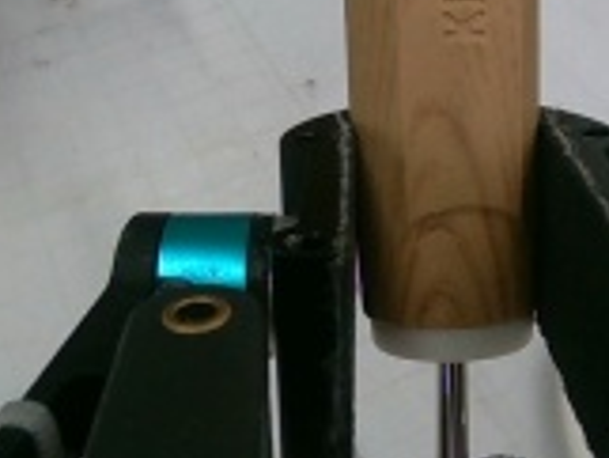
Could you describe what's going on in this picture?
A black gripper is holding a light wooden piece, with a pale band at its lower end and a thin metal rod coming out below it. To the left is part of the black mechanism, with a shiny turquoise section and a brass-coloured ring. The background is a pale, slightly marked surface.
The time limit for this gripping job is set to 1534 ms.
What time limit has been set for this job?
1534 ms
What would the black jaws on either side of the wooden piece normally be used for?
They are used to grip and hold objects.
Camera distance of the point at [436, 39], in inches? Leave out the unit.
3.4
